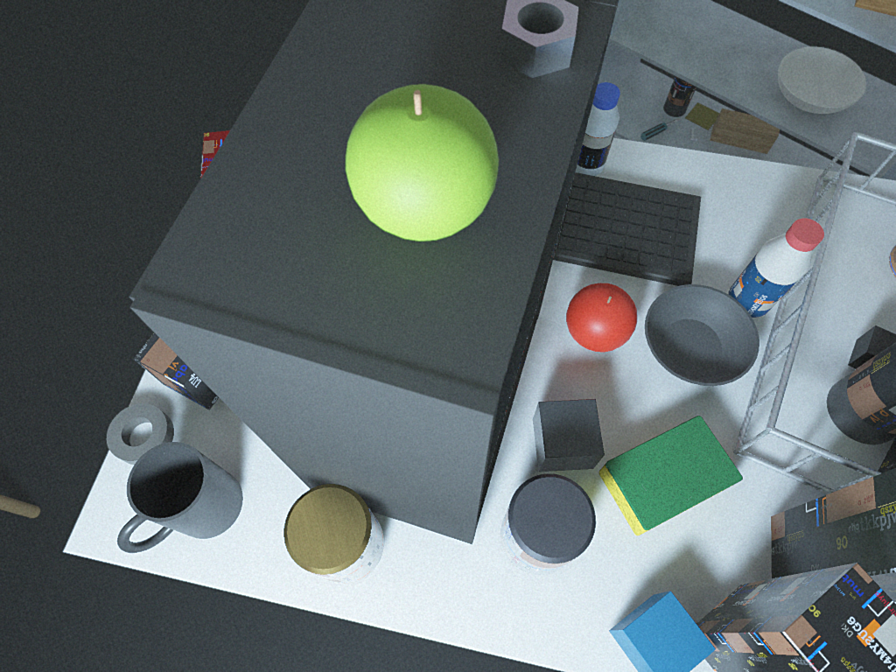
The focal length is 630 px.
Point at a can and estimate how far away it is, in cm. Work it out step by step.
Position in the image: (547, 524)
Opposite edges: (514, 492), (577, 555)
Size in pixels = sqrt((577 - 514)^2 + (555 - 492)^2) = 89 px
True size: about 7.1 cm
Distance from the camera = focal length * true size / size in pixels = 630 * 7.1 / 89 = 50.3 cm
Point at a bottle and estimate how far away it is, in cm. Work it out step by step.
Position in the image: (599, 129)
Opposite edges: (589, 174), (612, 84)
Size in pixels = sqrt((612 - 589)^2 + (174 - 84)^2) = 93 px
True size: about 11.8 cm
Distance from the camera = focal length * true size / size in pixels = 630 * 11.8 / 93 = 79.9 cm
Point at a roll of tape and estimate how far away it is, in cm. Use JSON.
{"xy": [128, 425], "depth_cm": 67.0}
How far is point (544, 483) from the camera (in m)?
0.542
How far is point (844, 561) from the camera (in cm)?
49.4
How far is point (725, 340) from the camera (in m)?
0.710
